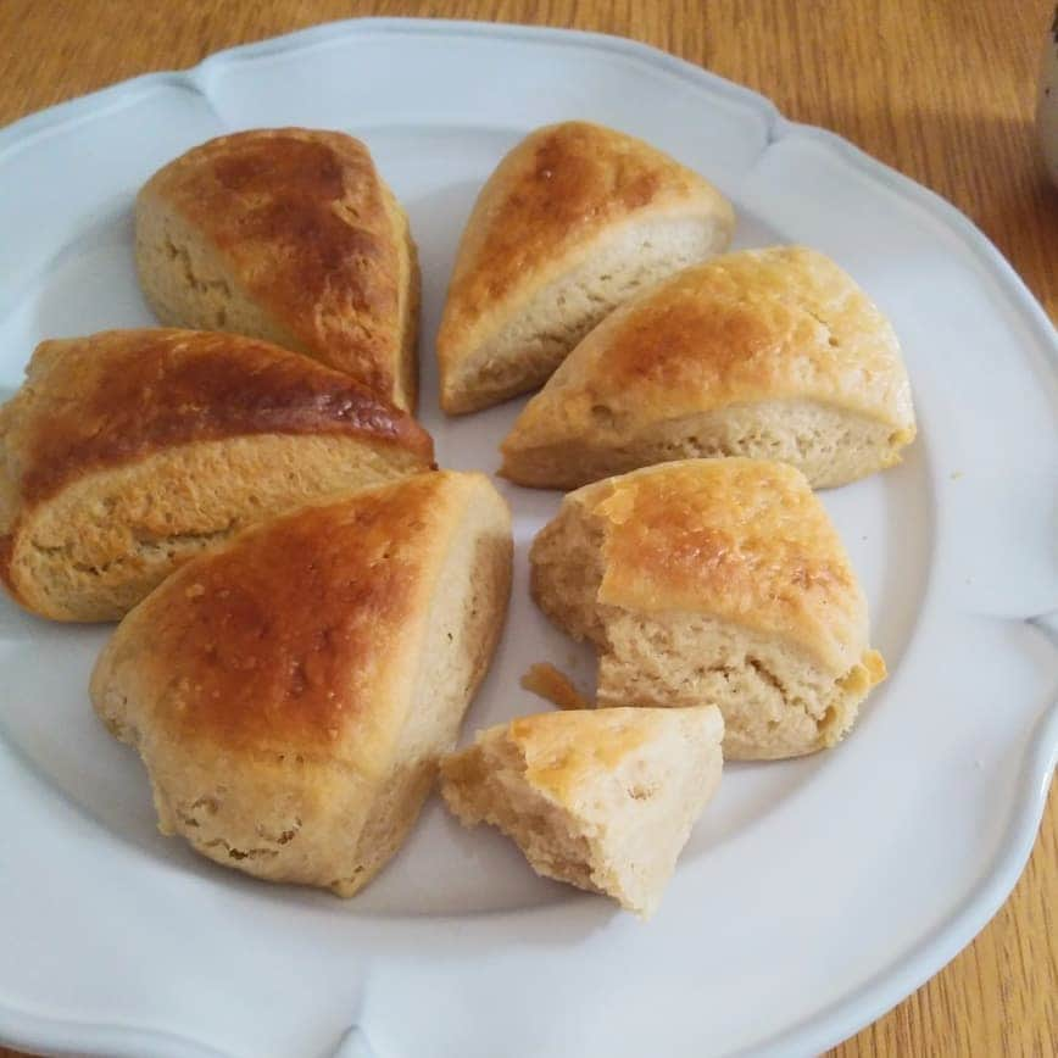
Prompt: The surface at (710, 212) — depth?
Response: about 39.2 cm

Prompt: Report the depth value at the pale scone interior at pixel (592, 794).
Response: about 29.1 cm

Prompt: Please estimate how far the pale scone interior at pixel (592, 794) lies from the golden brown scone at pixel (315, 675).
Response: about 5.4 cm

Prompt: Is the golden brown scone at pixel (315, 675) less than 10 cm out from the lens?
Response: no

